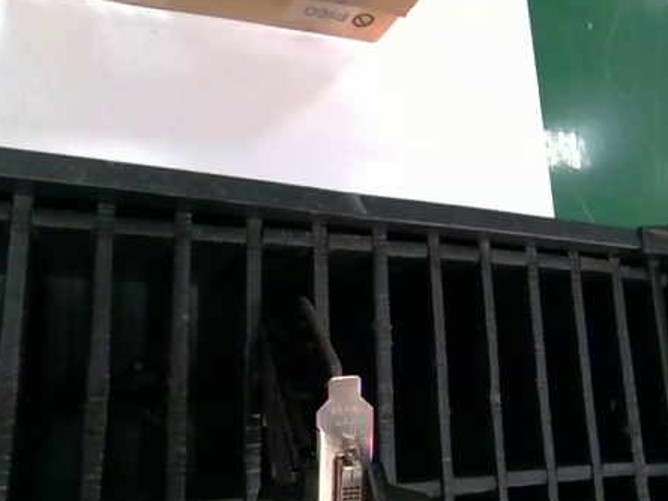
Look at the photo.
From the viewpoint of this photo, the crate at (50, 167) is 26.3 centimeters away.
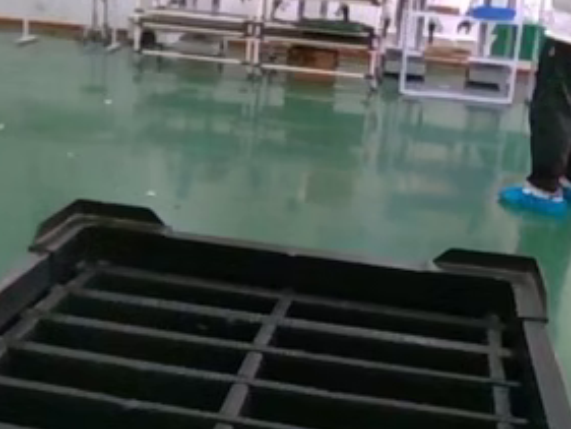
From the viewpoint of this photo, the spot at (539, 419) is 39.2 centimeters away.
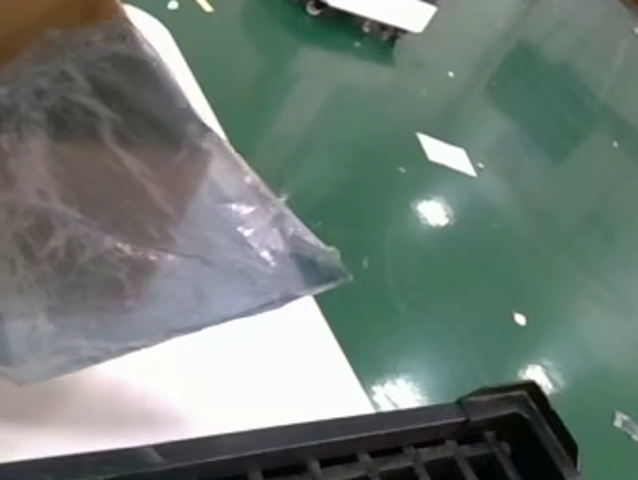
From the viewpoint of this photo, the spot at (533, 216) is 297.0 centimeters away.
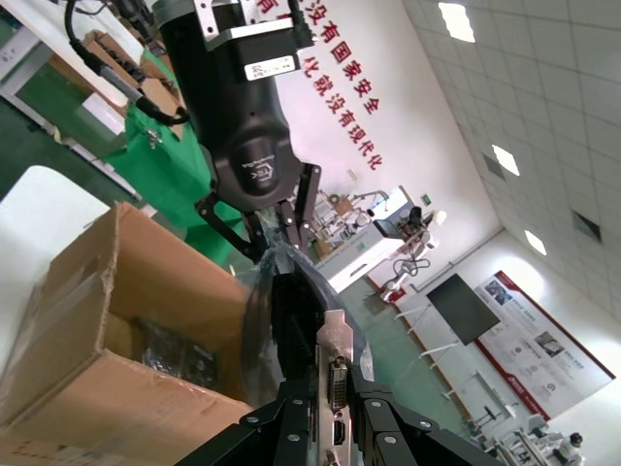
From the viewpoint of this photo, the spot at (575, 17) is 380.4 centimeters away.
